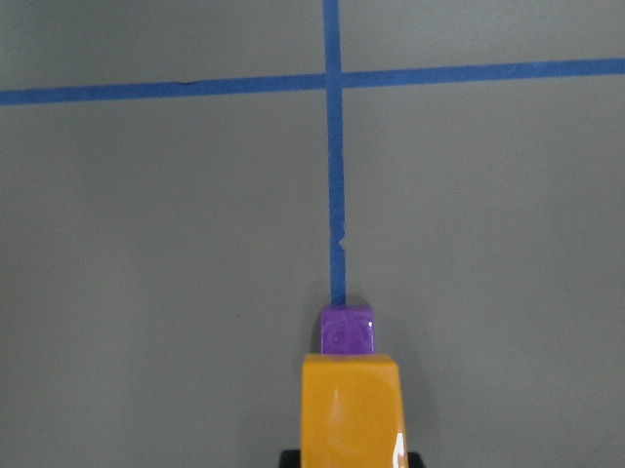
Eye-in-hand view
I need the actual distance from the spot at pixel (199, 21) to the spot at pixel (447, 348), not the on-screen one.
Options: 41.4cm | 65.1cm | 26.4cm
26.4cm
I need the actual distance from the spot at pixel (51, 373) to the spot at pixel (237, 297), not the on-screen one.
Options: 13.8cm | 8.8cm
13.8cm
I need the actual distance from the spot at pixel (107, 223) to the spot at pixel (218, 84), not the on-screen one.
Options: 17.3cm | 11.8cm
11.8cm
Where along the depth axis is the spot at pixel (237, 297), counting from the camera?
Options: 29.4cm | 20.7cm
29.4cm
